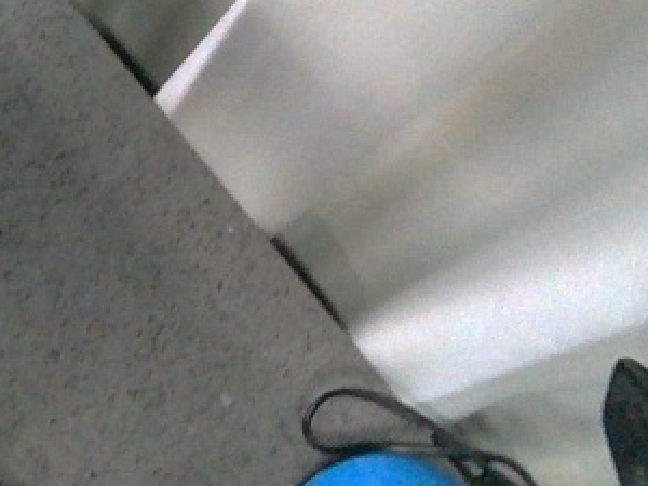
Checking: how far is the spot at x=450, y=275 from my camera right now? 39.8 centimeters or so.
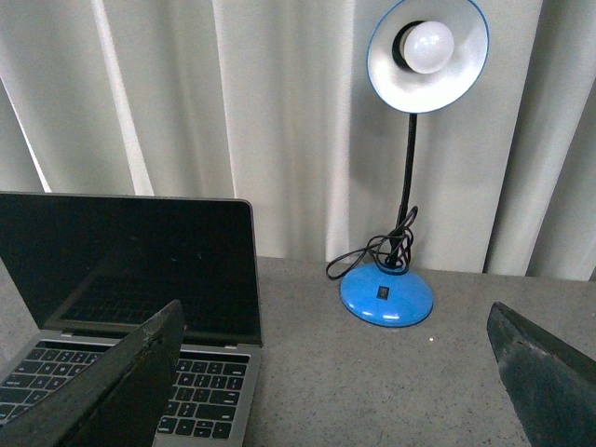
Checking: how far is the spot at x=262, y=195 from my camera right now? 61.0 centimeters or so.
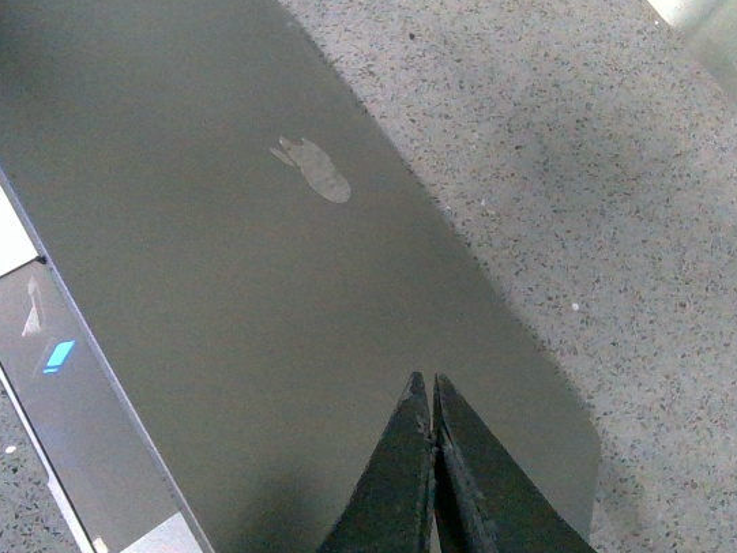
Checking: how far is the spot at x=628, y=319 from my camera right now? 29.1 centimeters or so.
